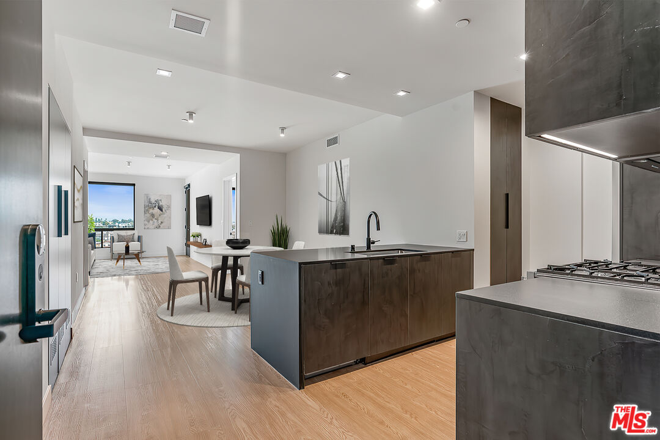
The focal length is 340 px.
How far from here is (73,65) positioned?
335 cm

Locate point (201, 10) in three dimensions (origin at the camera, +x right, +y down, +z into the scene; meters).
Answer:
(-0.83, -1.36, 2.23)

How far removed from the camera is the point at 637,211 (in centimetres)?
227

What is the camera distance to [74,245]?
3928mm

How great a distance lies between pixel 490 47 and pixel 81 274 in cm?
581

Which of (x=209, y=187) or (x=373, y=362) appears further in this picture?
(x=209, y=187)

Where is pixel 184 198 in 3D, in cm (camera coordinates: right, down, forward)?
(-518, -77, 1216)

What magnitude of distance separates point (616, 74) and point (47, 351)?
3235mm

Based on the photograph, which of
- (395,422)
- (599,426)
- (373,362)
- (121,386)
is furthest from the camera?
(373,362)

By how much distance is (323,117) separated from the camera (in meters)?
5.07

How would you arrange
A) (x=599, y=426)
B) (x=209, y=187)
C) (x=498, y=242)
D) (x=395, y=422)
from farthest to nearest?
(x=209, y=187)
(x=498, y=242)
(x=395, y=422)
(x=599, y=426)

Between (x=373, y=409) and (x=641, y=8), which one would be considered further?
(x=373, y=409)

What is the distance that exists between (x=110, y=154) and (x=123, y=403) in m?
6.86

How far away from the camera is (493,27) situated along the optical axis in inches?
96.4

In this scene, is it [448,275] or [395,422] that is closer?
[395,422]

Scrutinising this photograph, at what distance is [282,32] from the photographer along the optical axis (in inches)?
98.0

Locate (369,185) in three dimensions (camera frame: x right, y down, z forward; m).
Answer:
(0.59, -0.51, 5.08)

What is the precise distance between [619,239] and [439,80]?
2.01m

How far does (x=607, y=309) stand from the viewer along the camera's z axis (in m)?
1.08

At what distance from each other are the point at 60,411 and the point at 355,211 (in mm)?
4107

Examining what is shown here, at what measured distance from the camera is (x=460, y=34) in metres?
2.54

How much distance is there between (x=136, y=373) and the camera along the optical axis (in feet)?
8.78

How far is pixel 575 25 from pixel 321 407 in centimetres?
232
